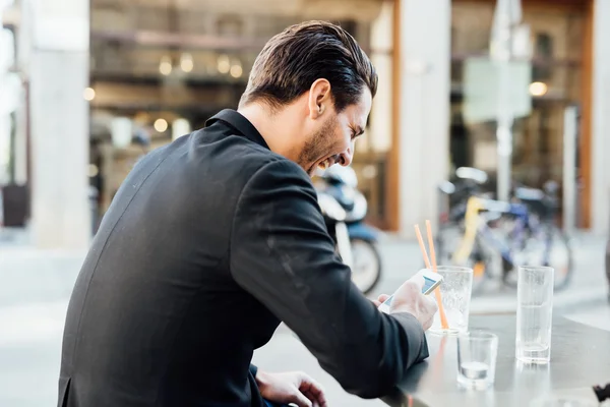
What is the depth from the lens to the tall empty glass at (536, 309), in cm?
164.3
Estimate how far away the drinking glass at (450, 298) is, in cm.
187.1
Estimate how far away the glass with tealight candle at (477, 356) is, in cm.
140.4
